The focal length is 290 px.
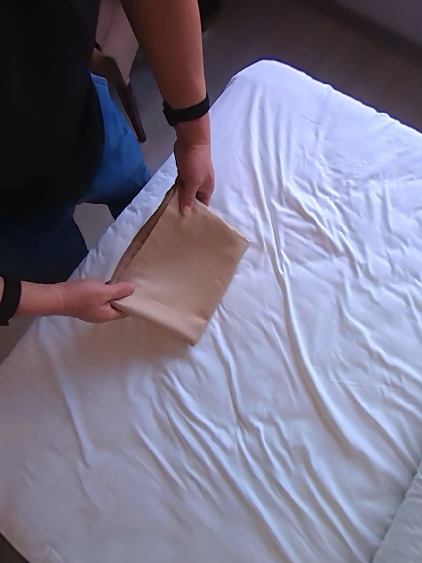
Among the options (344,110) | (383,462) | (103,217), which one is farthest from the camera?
(103,217)

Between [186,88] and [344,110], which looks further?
[344,110]

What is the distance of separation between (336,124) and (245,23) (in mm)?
1313

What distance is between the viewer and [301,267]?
68.9 centimetres

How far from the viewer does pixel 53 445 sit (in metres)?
0.625

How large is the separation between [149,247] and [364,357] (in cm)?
52.3

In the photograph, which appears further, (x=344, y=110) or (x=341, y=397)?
(x=344, y=110)

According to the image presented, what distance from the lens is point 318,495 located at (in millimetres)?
590

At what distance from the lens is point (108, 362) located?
2.110 ft

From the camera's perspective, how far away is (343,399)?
0.627 metres

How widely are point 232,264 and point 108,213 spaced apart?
0.611m

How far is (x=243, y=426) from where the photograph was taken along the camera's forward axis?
625 mm

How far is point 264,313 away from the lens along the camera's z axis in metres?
0.662

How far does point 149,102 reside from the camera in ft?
4.937

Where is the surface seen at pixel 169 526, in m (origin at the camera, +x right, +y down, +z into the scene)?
(-0.085, 0.497, 0.587)

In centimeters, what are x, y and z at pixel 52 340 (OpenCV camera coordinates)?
(-36.2, 13.4, 66.1)

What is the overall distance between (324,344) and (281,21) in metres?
1.776

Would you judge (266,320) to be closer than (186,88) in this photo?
No

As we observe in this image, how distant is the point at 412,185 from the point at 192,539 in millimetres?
946

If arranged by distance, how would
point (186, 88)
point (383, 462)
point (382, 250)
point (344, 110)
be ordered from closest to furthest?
point (186, 88), point (383, 462), point (382, 250), point (344, 110)

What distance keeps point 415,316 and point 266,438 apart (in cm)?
43.5

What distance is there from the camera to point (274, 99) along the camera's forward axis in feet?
2.524

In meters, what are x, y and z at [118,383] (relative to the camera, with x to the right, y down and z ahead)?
(-0.205, 0.226, 0.637)
